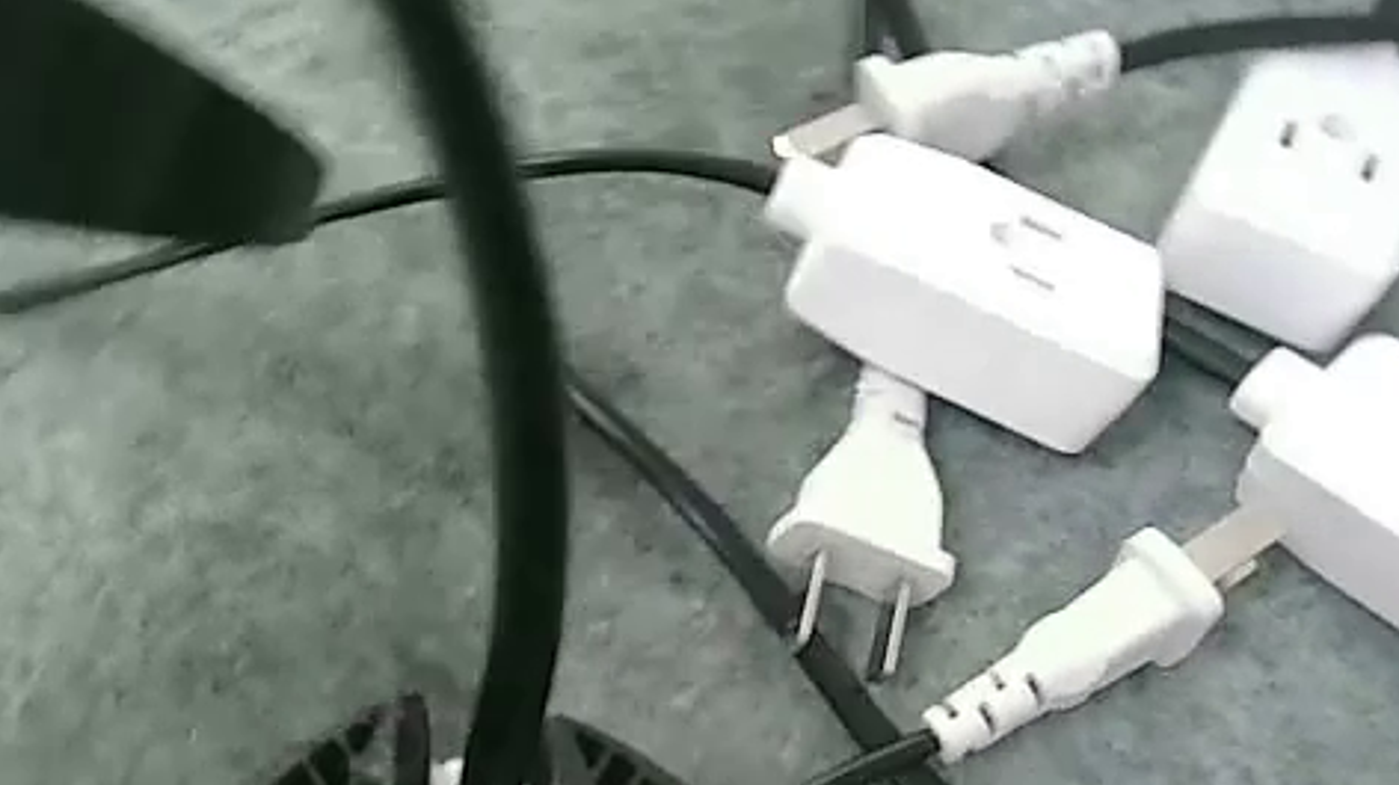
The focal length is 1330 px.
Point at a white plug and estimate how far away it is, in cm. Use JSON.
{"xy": [1293, 226], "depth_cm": 18.9}
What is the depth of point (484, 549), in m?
0.198
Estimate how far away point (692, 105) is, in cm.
22.9
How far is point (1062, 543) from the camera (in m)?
0.197
